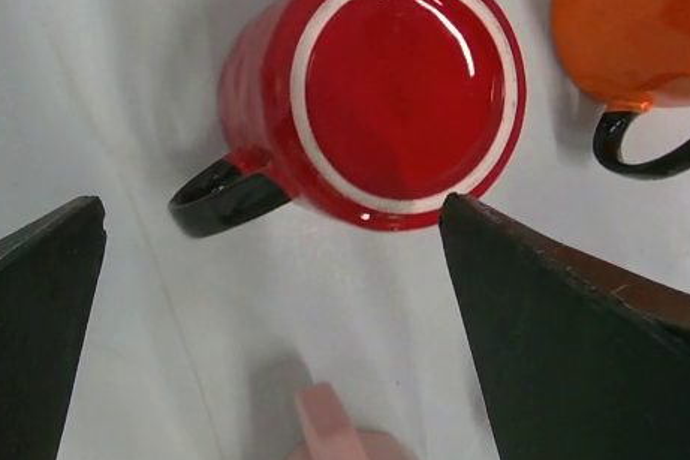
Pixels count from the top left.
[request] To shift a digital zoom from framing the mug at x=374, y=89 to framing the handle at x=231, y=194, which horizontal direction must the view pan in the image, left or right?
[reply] Left.
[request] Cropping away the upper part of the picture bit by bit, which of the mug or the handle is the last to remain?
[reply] The handle.
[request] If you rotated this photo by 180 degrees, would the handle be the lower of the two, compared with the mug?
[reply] No.
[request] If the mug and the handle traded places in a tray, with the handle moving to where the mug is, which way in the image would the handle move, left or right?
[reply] Right.
